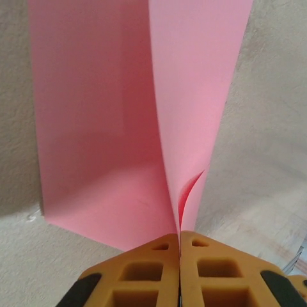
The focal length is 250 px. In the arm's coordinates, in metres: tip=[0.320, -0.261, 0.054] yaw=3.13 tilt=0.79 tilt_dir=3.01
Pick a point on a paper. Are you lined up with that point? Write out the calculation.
Paper: at (96, 121)
Going straight down, the gripper lands at: (126, 200)
Gap right in the picture ~ -0.008 m
Gap up in the picture ~ 0.042 m
Picture right, in the arm's axes = (cos(yaw), sin(yaw)) = (cos(3.13), sin(3.13)) = (-1.000, 0.012)
Picture up, in the arm's axes = (-sin(yaw), cos(yaw)) = (-0.012, -1.000)
Move = gap right * picture right + gap up * picture up = -0.008 * (-1.000, 0.012) + 0.042 * (-0.012, -1.000) = (0.007, -0.042) m
New position = tip + move = (0.320, -0.261) + (0.007, -0.042) = (0.327, -0.303) m
Distance to move = sqrt(0.007**2 + (-0.042)**2) = 0.043 m
Lined up (within 0.02 m)? 0.043 >= 0.02, so no
